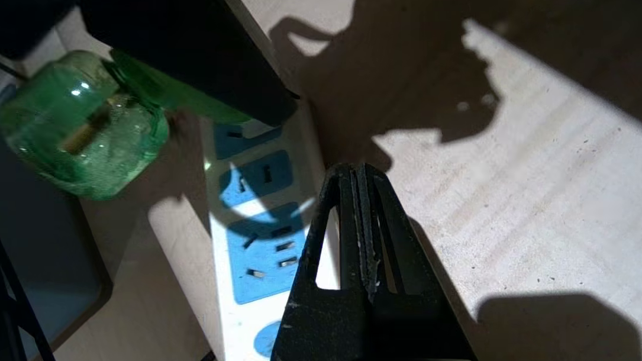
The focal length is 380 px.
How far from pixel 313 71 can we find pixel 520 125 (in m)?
0.11

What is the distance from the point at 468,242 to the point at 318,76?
122mm

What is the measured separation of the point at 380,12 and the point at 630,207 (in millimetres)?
148

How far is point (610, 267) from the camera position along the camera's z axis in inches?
5.37

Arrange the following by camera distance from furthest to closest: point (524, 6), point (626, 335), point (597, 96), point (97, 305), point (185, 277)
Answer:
point (97, 305), point (185, 277), point (524, 6), point (597, 96), point (626, 335)

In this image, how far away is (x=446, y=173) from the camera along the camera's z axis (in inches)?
6.70

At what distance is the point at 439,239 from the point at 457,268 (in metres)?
0.01

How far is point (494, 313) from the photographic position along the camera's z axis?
0.488 feet

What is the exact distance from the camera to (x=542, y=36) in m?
0.17

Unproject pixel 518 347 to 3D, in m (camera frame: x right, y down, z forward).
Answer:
(0.076, 0.064, 0.144)

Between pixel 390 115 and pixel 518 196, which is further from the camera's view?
pixel 390 115

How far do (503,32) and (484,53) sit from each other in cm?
1.2

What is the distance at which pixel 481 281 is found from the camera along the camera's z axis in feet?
0.50

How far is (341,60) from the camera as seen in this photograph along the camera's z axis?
212 mm

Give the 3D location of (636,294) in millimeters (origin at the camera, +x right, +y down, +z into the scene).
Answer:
(111, 40, 131)

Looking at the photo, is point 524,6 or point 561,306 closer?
point 561,306

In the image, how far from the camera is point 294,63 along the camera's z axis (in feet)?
0.75

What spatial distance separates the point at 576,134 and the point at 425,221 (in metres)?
0.07

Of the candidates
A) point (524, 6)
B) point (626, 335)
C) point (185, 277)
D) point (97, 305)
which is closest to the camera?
point (626, 335)

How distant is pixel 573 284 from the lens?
0.14m

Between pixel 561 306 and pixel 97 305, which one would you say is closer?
pixel 561 306

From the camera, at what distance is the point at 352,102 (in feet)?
0.66

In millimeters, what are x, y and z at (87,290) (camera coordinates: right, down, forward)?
(-770, 364, 1230)
